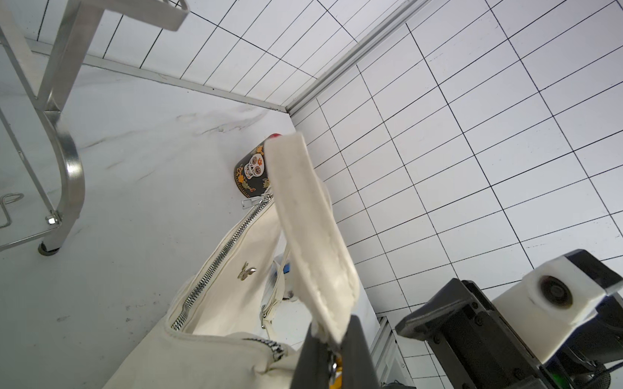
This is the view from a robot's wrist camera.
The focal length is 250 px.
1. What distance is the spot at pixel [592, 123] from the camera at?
Approximately 48.4 centimeters.
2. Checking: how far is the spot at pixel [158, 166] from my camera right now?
The camera is 42.7 centimeters from the spot at pixel [158, 166].
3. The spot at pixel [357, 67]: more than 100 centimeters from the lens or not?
No
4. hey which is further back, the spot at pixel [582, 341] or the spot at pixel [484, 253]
The spot at pixel [484, 253] is the farther one.
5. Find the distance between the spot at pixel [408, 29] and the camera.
It's roughly 64.0 centimeters from the lens.
